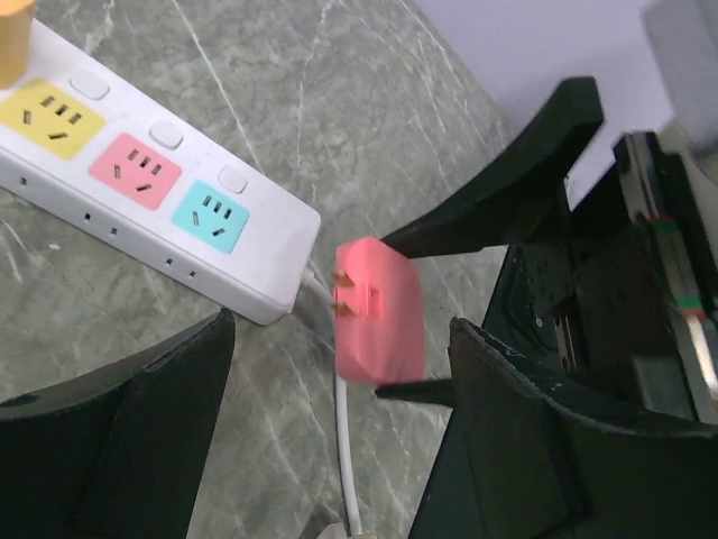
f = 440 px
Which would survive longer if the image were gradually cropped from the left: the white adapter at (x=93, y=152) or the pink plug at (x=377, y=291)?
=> the pink plug
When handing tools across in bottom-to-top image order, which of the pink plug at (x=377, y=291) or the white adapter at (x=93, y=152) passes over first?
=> the pink plug
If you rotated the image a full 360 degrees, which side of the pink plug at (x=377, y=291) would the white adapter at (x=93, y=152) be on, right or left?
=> left
